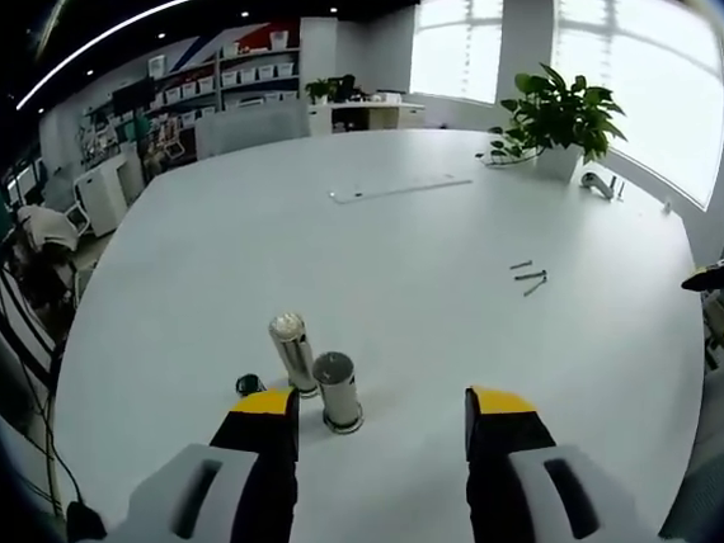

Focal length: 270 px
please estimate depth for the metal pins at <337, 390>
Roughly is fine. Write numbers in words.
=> five inches
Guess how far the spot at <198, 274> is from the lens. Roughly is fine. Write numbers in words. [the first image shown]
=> eleven inches
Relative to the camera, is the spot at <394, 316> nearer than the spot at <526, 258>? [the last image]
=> yes
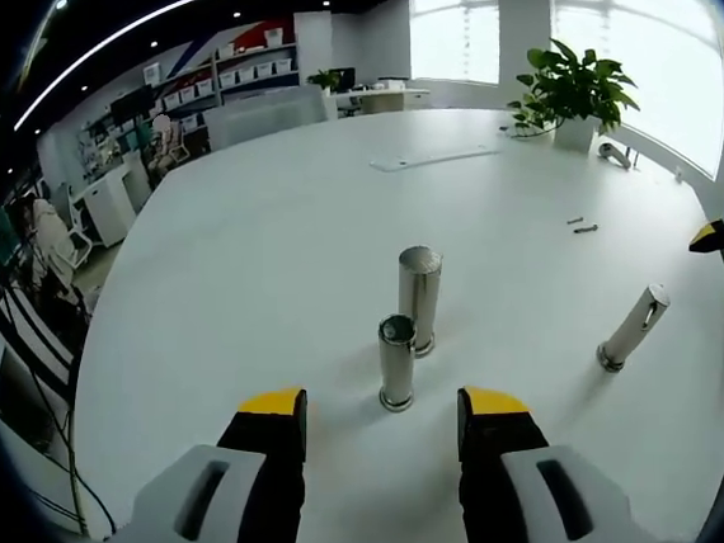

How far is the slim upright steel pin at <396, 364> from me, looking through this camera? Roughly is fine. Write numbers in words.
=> four inches
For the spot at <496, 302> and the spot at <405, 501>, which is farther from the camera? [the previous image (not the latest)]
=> the spot at <496, 302>
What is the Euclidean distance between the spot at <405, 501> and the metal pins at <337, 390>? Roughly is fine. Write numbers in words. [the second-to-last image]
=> three inches
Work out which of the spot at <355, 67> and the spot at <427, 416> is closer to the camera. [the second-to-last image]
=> the spot at <427, 416>
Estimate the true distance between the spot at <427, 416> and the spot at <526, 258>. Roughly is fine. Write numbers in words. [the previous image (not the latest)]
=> ten inches
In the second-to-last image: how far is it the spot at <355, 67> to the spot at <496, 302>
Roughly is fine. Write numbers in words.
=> two hundred eighteen inches
